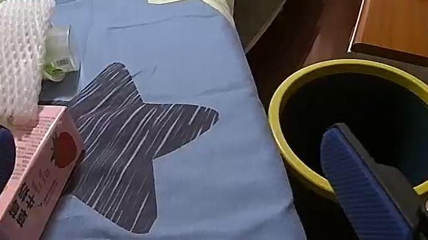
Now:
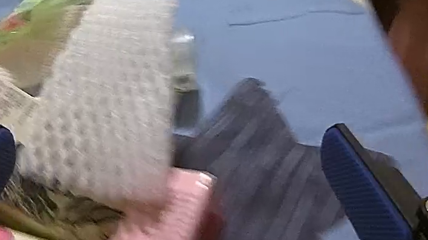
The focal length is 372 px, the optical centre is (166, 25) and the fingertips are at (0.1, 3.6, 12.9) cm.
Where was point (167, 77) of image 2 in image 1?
[40, 48]
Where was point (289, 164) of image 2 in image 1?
[136, 116]
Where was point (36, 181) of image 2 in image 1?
out of view
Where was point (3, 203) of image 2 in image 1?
out of view
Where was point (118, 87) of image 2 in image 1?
[9, 54]
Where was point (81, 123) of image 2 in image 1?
out of view
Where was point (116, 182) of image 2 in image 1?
[3, 107]
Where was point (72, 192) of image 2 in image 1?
out of view
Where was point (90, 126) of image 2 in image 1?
out of view
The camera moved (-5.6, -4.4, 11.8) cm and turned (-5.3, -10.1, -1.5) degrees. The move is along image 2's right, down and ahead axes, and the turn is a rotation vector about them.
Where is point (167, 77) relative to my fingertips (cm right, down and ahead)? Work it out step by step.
Match in image 1: (40, 48)
Lens distortion: small
With the camera's turn undone = (40, 48) rotated by (5.3, 10.1, 1.5) degrees = (110, 11)
Disparity in y = 11 − 77 = -66 px
Pixels from centre = 11 − 25 = -14 px
Depth = (focal length × move down − pixels from centre × move ahead) ÷ disparity = (372 × (-4.4) − (-14) × 11.8) ÷ (-66) = (-1636.8 − (-165.2)) ÷ (-66) = -1471.6 ÷ (-66) = 22.3 cm
Right of the camera = (x − centre x) × depth ÷ focal length = (167 − 166) × 22.3 ÷ 372 = 0.1 cm
Down from the camera = (y − centre y) × depth ÷ focal length = (77 − 25) × 22.3 ÷ 372 = 3.1 cm
Offset = (right, down, depth) − fingertips = (0.1, 3.1, 22.3) − (0.1, 3.6, 12.9) = (0.0, -0.5, 9.4) cm
Between the fingers? no
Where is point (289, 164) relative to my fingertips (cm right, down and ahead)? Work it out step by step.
Match in image 1: (136, 116)
Lens distortion: too large to triangulate
Depth ≈ 24.0 cm
Right of the camera ≈ 8.7 cm
Down from the camera ≈ 9.9 cm
Offset = (right, down, depth) − fingertips = (8.7, 9.9, 24.0) − (0.1, 3.6, 12.9) = (8.6, 6.3, 11.1) cm
Between the fingers? no
